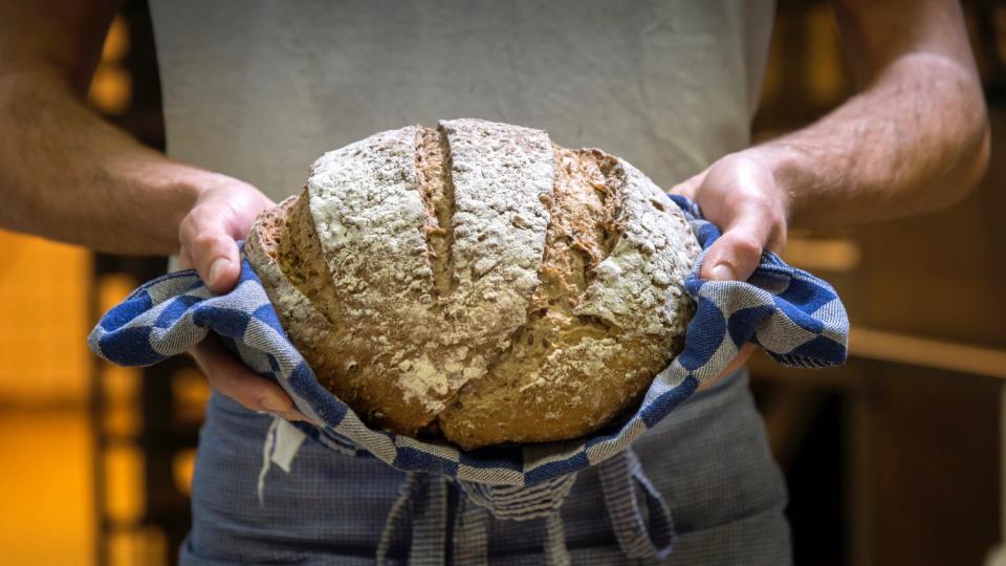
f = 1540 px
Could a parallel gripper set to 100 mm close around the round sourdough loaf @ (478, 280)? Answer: no
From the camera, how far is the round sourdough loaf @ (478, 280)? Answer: 885 mm
